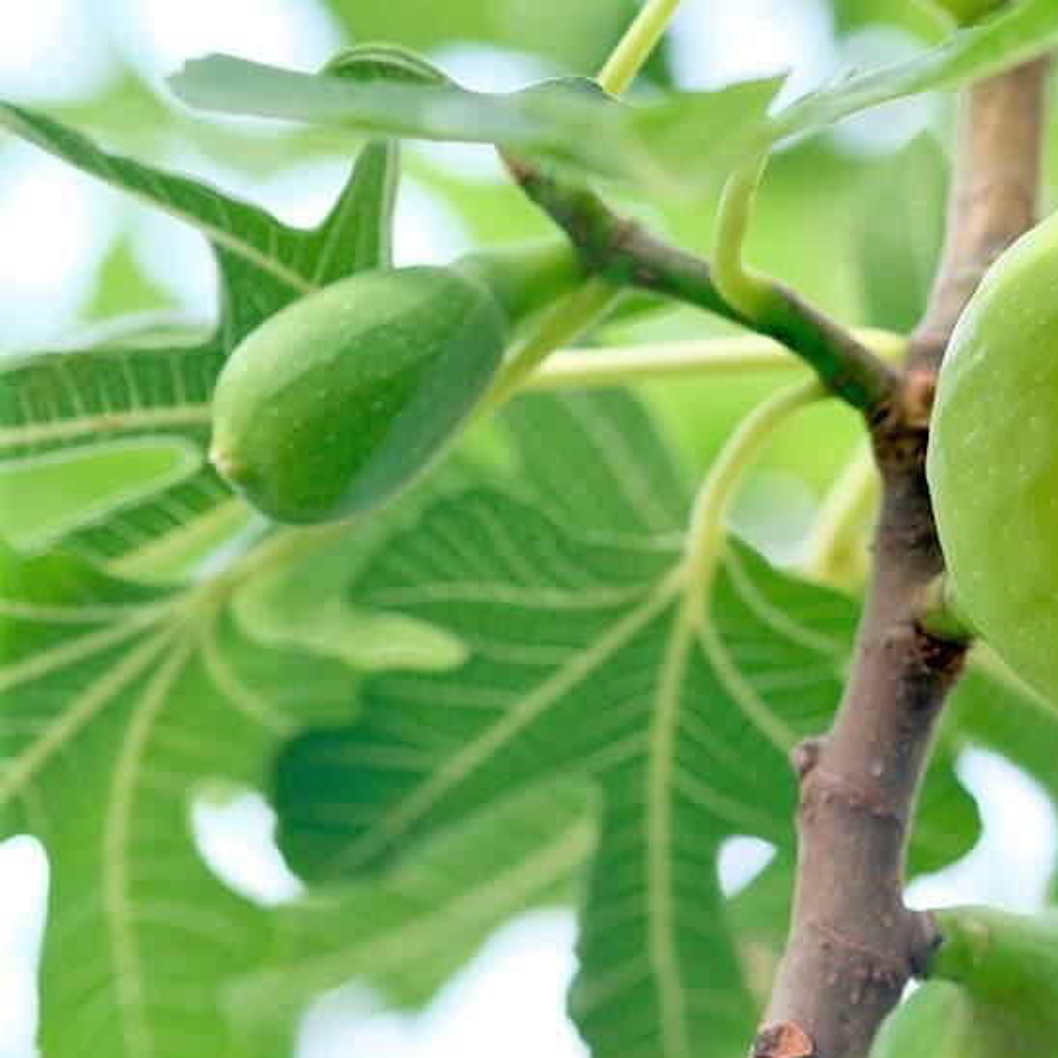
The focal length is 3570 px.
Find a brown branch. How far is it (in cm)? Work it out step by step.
Pixel: (696, 286)
Edges: (502, 163), (892, 390)
Apparent size = √((892 - 502)² + (390 - 163)²) = 451 px
True size ≈ 4.1 cm
Distance from the camera = focal length · true size / apparent size = 3570 · 4.1 / 451 = 32.5 cm
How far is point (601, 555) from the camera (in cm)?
37.1
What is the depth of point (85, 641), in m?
0.37
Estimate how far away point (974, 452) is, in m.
0.29
